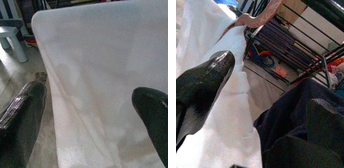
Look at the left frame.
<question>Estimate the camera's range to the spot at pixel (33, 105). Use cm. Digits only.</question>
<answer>7.3</answer>
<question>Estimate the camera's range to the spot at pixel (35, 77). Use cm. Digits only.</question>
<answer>107.3</answer>
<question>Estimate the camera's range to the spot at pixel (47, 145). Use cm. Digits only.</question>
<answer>73.9</answer>
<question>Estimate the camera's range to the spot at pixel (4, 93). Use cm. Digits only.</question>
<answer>97.7</answer>
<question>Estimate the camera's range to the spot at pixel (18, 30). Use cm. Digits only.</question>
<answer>109.5</answer>
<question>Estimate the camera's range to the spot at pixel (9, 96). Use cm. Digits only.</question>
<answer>95.9</answer>
